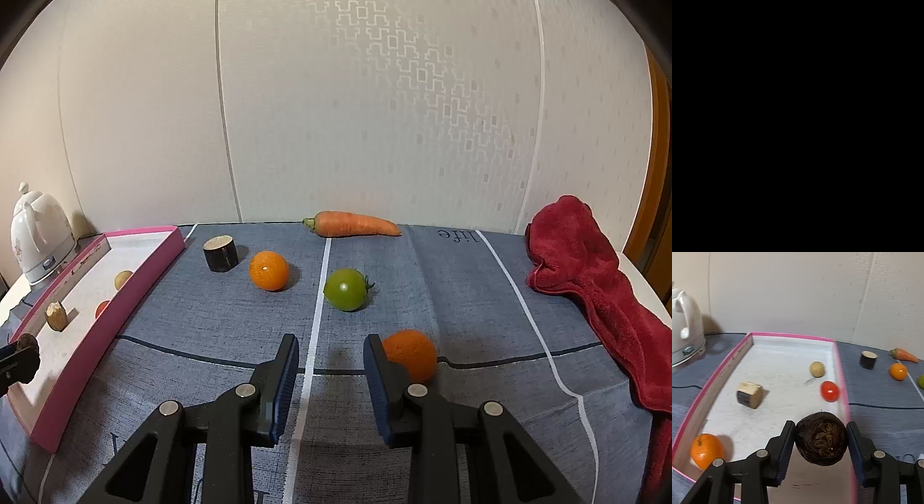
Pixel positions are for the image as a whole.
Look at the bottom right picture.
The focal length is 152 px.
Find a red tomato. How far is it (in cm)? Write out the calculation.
Pixel: (829, 391)
Edge pixels: (830, 381), (830, 402)
Apparent size = 402 - 381 = 21 px
Actual size ≈ 2.9 cm
Depth = focal length * actual size / apparent size = 152 * 2.9 / 21 = 21.0 cm
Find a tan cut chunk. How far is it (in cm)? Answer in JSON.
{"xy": [749, 395], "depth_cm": 16.8}
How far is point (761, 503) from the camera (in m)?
0.042
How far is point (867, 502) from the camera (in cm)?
11.6
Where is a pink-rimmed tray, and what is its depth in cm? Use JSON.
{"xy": [723, 370], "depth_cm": 20.6}
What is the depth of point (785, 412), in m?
0.192
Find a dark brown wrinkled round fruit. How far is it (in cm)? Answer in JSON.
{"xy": [821, 438], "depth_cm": 10.0}
